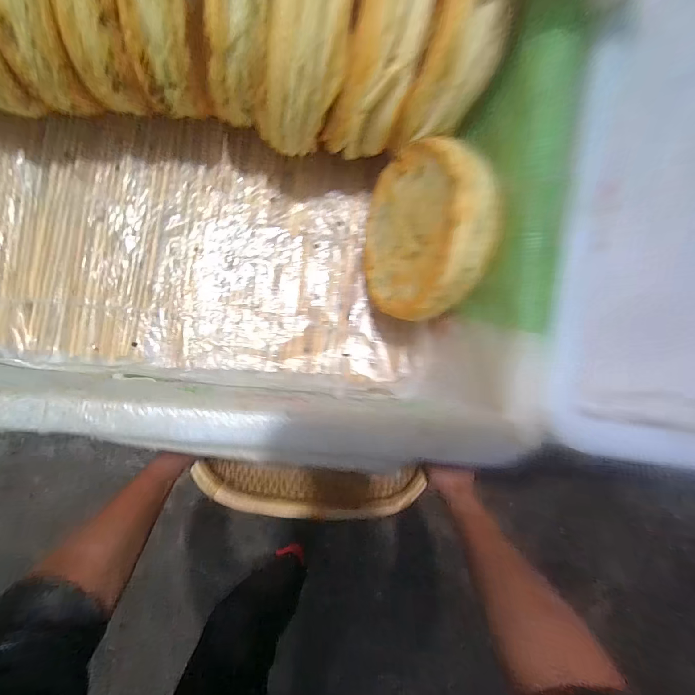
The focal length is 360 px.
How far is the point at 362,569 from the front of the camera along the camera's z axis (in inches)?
47.21

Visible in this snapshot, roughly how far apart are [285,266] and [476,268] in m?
0.131

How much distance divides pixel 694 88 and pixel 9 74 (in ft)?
2.477

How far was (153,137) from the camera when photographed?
245 millimetres

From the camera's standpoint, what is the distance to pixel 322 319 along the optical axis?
259 mm

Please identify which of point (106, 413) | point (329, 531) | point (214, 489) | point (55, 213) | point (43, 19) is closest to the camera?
point (106, 413)

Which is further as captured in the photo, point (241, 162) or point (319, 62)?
point (241, 162)

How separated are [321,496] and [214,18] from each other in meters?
0.654

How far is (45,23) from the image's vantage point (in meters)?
0.164

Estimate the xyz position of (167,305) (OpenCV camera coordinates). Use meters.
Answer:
(-0.126, -0.029, 0.239)

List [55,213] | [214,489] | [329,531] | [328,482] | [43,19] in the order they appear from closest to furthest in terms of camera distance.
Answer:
[43,19] < [55,213] < [214,489] < [328,482] < [329,531]

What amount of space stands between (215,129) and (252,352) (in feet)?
0.524

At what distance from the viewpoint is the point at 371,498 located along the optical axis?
66.1 cm

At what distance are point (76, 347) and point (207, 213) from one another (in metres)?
0.128

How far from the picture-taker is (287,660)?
1.108 metres

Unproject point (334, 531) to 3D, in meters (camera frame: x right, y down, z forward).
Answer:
(-0.052, 0.655, 1.246)

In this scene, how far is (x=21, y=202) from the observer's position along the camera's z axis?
226 mm

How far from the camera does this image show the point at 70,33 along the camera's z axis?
0.169m

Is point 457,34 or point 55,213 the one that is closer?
point 457,34

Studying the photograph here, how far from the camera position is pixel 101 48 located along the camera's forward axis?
0.174m

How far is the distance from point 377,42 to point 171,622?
1345 mm

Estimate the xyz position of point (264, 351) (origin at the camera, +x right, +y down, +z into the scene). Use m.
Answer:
(-0.060, 0.003, 0.248)
